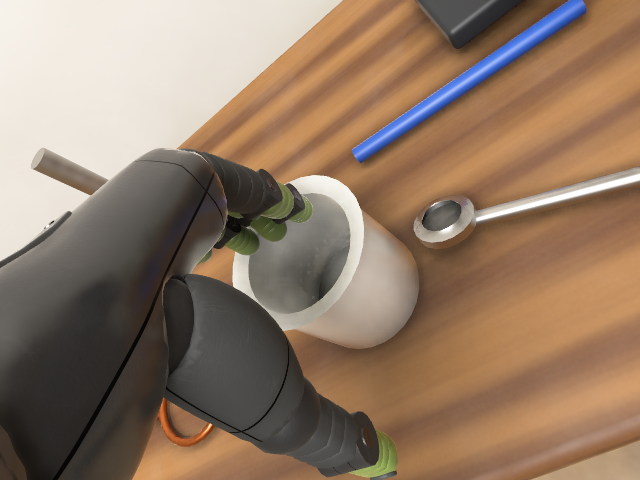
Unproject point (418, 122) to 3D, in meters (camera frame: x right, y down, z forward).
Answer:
(0.066, -0.079, 0.300)

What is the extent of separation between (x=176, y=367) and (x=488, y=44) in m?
0.293

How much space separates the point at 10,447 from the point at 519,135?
0.270m

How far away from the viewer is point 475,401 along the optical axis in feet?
0.727

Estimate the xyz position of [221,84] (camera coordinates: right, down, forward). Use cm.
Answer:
(-13.6, -21.5, 61.6)

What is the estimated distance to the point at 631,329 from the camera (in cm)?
19.6

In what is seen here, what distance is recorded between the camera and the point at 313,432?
0.400 ft

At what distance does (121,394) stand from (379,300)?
0.549ft

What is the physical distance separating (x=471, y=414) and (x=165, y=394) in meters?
0.172

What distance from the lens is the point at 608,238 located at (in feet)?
0.701

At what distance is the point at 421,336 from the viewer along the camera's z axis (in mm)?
250

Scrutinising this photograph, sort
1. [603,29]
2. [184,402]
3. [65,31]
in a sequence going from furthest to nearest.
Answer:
1. [65,31]
2. [603,29]
3. [184,402]

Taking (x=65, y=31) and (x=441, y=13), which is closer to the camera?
(x=441, y=13)

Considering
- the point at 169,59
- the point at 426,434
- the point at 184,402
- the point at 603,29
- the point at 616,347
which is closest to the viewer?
the point at 184,402

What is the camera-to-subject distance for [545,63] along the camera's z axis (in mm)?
267

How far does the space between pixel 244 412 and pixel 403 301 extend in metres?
0.155

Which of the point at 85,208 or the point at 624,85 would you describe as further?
the point at 624,85

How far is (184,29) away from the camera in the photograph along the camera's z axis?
1.790 feet

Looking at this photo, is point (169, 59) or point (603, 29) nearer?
point (603, 29)

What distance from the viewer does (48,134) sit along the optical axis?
60.5cm

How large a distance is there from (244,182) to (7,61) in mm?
529

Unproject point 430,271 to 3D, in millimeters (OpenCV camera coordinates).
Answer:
(65, 18, 261)

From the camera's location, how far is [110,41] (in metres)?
0.533
